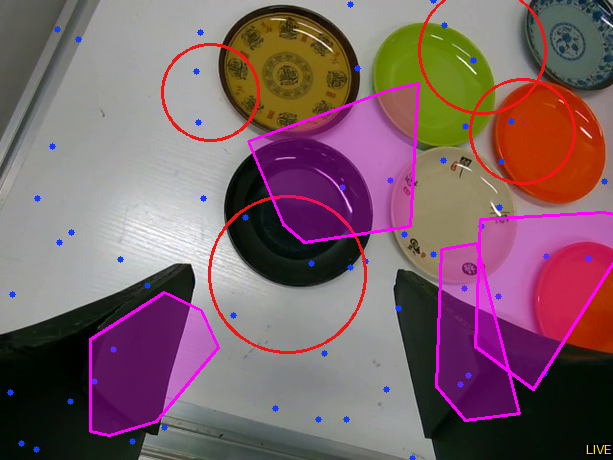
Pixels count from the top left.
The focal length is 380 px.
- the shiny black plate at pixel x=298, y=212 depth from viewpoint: 39cm
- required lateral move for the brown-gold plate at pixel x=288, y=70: left
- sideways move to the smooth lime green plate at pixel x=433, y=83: right 15cm
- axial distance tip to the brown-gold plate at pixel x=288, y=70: 31cm
